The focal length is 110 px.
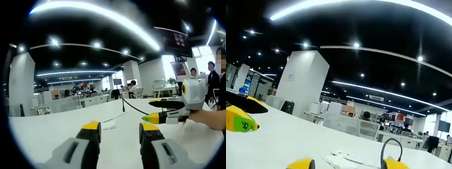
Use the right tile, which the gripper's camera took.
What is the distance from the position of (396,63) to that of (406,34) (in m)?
1.271

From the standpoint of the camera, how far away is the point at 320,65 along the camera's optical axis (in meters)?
3.198

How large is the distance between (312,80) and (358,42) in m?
1.617

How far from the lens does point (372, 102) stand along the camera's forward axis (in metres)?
4.938

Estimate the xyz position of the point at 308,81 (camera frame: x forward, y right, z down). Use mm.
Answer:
(2830, -792, -107)

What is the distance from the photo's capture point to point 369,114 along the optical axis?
9.455ft

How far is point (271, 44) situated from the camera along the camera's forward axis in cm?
344.4

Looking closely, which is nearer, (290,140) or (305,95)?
(290,140)

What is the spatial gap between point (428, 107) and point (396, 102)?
1.906m

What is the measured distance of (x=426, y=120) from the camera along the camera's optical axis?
14.365 feet

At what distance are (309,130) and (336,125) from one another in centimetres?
49.7

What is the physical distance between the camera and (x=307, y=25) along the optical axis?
8.434ft

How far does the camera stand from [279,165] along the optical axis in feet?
0.539

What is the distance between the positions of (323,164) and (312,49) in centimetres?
325.4

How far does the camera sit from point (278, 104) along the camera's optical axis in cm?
134.3

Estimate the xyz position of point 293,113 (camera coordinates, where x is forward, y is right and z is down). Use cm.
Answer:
(251.3, -115.9, 68.8)

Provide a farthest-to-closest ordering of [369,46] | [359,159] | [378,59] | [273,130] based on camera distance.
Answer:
1. [378,59]
2. [369,46]
3. [273,130]
4. [359,159]

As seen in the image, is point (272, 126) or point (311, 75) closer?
point (272, 126)

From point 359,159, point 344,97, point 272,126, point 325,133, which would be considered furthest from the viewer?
point 344,97

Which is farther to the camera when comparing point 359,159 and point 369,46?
point 369,46

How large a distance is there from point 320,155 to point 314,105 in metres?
2.242

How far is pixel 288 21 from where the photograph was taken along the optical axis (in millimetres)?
2415

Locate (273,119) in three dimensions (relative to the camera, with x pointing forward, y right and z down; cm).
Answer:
(60.2, -43.5, 20.2)
